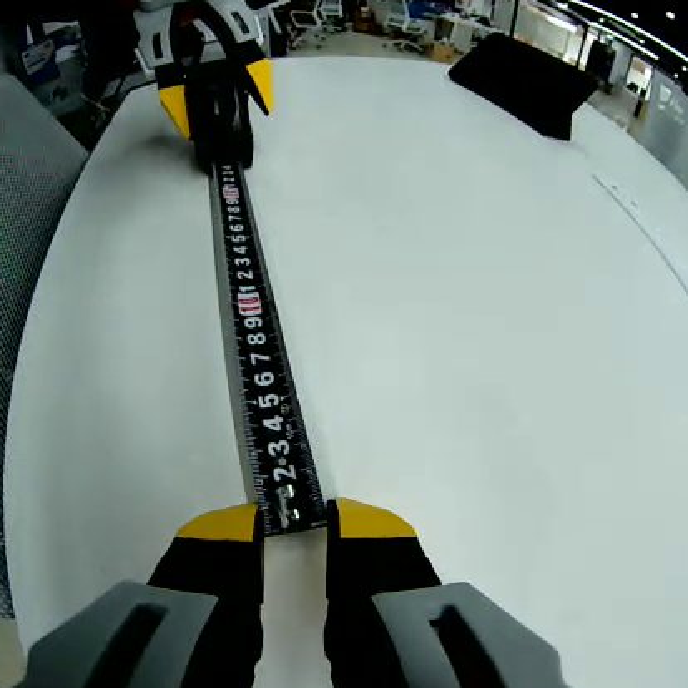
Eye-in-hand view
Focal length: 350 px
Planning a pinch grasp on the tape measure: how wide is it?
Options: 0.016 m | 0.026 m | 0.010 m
0.026 m
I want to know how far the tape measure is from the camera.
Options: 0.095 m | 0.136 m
0.136 m
